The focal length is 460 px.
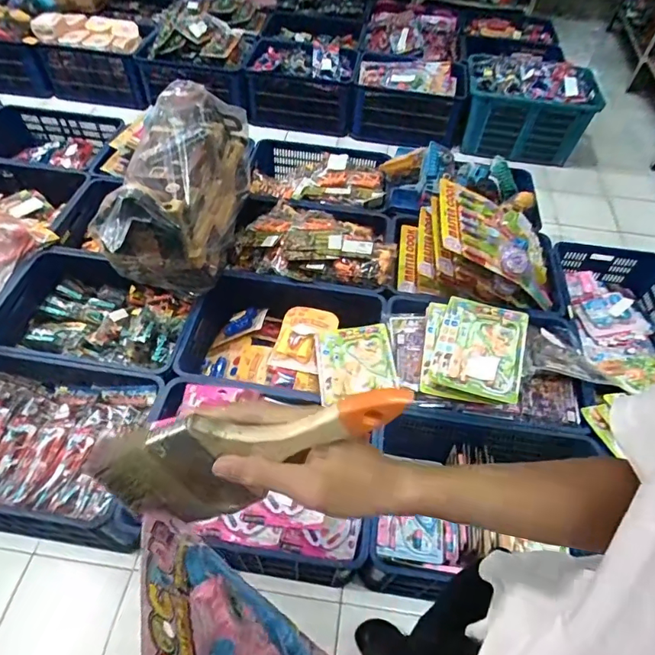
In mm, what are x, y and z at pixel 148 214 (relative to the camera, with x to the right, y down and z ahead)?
(-475, -301, 1222)

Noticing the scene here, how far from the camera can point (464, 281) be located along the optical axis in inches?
61.39

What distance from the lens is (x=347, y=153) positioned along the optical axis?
207.3 centimetres

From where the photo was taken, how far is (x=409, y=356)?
138.8cm

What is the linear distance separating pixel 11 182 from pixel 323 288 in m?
1.614

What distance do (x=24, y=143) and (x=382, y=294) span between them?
1.966m

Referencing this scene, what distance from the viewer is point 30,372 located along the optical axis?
1.446 metres

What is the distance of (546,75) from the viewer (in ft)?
7.883

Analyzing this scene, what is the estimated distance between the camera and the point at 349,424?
30.0cm

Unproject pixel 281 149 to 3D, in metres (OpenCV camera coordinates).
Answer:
(-0.218, -0.841, 2.170)

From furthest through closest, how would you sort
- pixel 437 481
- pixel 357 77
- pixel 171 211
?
1. pixel 357 77
2. pixel 171 211
3. pixel 437 481

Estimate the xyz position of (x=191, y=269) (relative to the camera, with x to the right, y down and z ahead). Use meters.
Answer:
(-0.425, -0.180, 1.433)

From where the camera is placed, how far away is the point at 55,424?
1.341 m

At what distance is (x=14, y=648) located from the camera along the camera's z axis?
124.9 cm

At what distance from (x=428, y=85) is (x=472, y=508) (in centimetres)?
267.1

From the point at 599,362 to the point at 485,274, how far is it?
0.453 m

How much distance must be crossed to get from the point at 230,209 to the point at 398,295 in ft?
2.154

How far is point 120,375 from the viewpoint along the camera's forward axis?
140.8cm

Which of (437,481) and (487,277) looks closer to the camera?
(437,481)

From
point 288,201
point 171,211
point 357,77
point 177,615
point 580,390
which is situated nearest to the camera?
point 177,615

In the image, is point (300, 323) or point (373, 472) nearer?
point (373, 472)

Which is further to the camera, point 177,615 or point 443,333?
point 443,333

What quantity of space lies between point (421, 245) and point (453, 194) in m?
0.207
